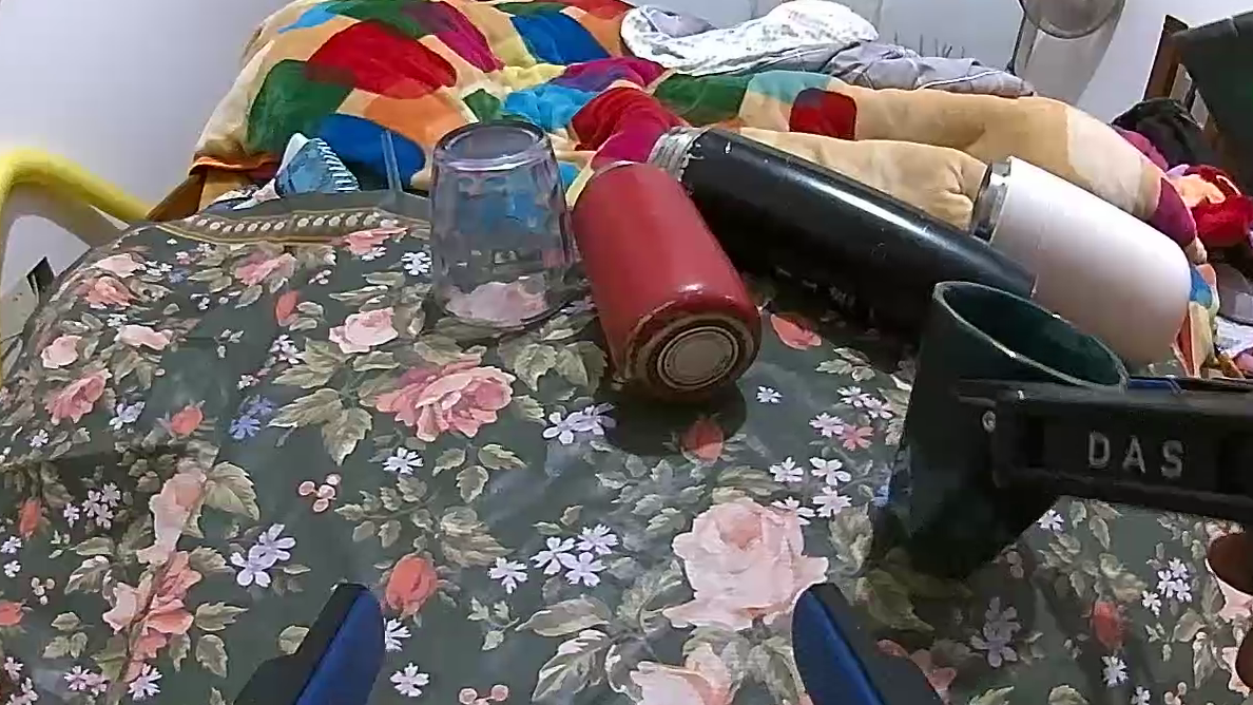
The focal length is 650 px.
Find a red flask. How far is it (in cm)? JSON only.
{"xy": [673, 294], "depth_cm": 22.9}
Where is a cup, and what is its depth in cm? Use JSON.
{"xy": [984, 432], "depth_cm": 15.4}
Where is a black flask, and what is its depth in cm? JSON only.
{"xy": [842, 236], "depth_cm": 27.7}
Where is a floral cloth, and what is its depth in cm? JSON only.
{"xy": [483, 537], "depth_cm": 22.7}
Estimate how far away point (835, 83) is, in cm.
69.7
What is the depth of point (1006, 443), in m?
0.136
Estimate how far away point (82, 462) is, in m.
0.270
